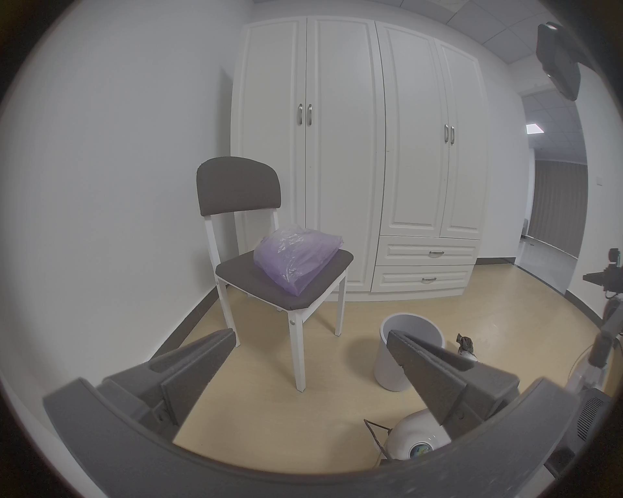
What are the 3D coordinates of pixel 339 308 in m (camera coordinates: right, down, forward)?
(0.125, 0.263, 0.720)

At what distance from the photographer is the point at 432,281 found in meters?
0.955

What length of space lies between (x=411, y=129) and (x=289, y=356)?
4.102 feet

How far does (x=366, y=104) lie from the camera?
64.7 centimetres

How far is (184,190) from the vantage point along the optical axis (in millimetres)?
706

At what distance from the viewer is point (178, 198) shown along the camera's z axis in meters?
0.677

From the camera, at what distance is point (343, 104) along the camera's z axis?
25.87 inches

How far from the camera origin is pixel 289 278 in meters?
0.357

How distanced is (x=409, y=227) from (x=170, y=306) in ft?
4.226

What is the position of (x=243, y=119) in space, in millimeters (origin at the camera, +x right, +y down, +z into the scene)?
(-348, -666, 695)

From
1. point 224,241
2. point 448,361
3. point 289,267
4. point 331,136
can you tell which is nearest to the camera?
point 448,361

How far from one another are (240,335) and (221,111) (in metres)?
1.427

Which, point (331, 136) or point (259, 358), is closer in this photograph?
point (259, 358)

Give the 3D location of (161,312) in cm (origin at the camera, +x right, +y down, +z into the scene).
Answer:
(-66.3, 27.8, 56.4)

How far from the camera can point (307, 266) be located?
403mm

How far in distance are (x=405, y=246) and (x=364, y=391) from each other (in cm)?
75.5

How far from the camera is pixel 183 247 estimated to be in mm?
730

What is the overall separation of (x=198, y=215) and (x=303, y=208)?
23.67 inches

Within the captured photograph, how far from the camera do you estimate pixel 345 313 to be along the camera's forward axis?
0.938 m

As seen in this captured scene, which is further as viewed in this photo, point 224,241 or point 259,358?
point 224,241

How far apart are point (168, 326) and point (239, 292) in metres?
0.553

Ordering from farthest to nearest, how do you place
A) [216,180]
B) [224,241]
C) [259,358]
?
[224,241], [259,358], [216,180]

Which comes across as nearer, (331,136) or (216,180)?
(216,180)
